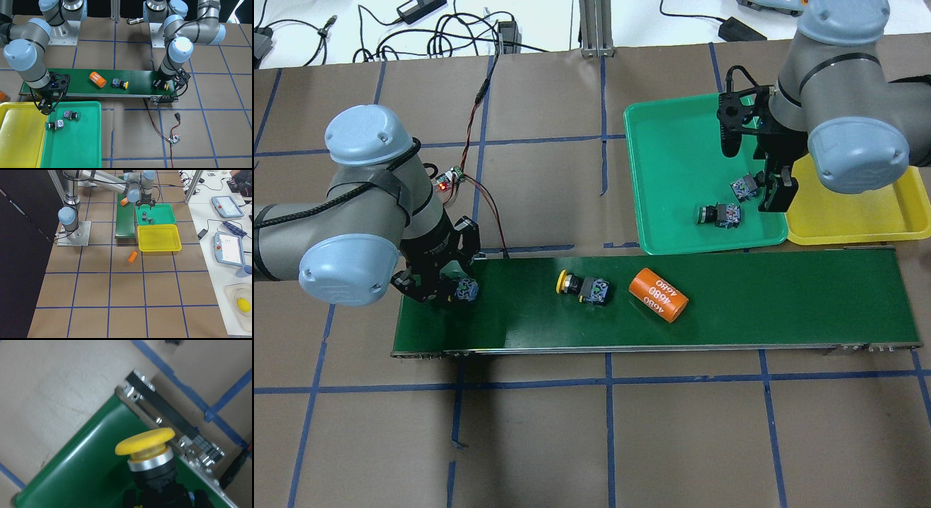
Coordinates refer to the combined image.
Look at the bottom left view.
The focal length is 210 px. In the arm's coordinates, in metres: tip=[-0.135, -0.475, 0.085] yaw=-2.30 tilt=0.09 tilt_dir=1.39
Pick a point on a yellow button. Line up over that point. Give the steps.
Yellow button: pixel (146, 448)
Going straight down, the gripper lands at: (164, 502)
Gap right in the picture: about -0.012 m
Gap up in the picture: about 0.046 m
Picture right, in the arm's axes = (cos(yaw), sin(yaw)) = (cos(-2.30), sin(-2.30)) = (-0.666, -0.746)
Picture up, in the arm's axes = (-sin(yaw), cos(yaw)) = (0.746, -0.666)
Move = gap right * picture right + gap up * picture up = -0.012 * (-0.666, -0.746) + 0.046 * (0.746, -0.666) = (0.042, -0.022) m
Target = tip + move = (-0.135, -0.475) + (0.042, -0.022) = (-0.093, -0.497) m
Distance to move = sqrt(0.042^2 + (-0.022)^2) = 0.047 m
Lined up to begin with (within 0.02 m)? 0.047 >= 0.02, so no
